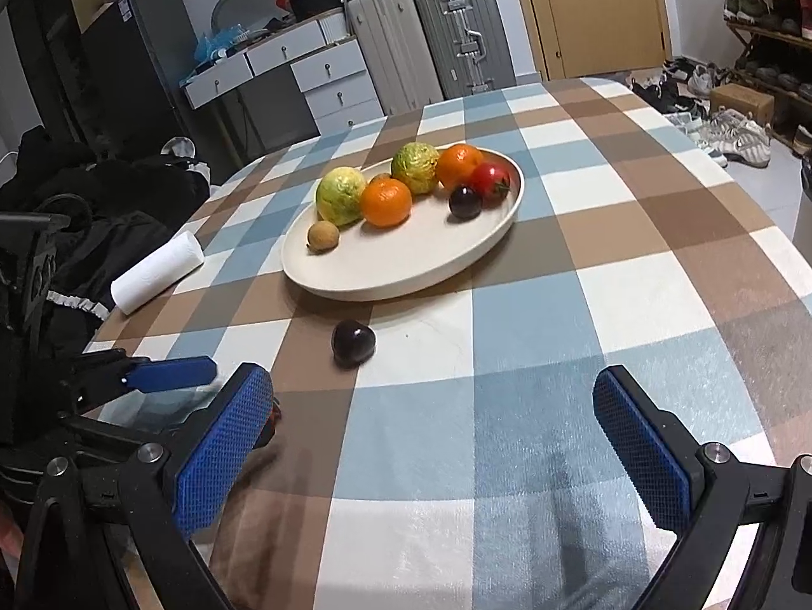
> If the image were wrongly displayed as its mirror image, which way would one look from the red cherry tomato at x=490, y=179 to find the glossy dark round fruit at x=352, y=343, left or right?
right
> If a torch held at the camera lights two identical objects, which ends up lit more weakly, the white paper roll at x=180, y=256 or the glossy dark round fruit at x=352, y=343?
the white paper roll
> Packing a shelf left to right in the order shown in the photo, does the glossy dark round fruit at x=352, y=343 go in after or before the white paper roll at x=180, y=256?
after
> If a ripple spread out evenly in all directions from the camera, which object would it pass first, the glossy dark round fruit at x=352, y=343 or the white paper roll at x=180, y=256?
the glossy dark round fruit
